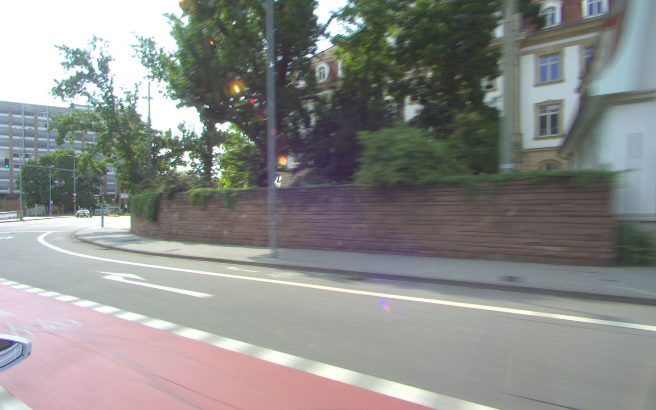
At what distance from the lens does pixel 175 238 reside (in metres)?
17.7

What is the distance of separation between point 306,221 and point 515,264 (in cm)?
717

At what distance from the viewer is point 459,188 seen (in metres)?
10.2

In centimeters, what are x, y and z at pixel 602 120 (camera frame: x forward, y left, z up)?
(1051, -860, 275)

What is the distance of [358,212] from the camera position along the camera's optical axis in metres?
11.9

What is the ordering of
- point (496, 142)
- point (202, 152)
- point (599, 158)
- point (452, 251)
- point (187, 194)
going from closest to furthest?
point (452, 251), point (599, 158), point (496, 142), point (187, 194), point (202, 152)

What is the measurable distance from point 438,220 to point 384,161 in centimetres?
275

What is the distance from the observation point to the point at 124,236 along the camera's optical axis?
2043cm

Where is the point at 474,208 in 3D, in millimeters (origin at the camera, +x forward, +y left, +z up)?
(9882, -4301, 67)

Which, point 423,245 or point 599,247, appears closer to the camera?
point 599,247

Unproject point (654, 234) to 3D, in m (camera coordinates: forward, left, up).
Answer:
(8.51, -8.27, -0.57)

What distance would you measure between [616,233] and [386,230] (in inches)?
244

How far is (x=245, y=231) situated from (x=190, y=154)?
20748mm

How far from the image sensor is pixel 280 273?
29.4 ft

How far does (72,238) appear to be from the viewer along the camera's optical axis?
68.2 feet

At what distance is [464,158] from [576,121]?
12.9 feet

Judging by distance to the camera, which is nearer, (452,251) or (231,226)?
(452,251)

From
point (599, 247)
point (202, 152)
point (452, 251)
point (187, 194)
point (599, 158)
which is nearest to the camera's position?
point (599, 247)

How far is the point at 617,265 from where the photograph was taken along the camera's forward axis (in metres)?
8.57

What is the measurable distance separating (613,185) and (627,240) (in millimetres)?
1562

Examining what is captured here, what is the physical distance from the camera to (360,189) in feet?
39.0

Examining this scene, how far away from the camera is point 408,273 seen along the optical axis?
8.35 m

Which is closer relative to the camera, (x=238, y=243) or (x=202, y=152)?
(x=238, y=243)
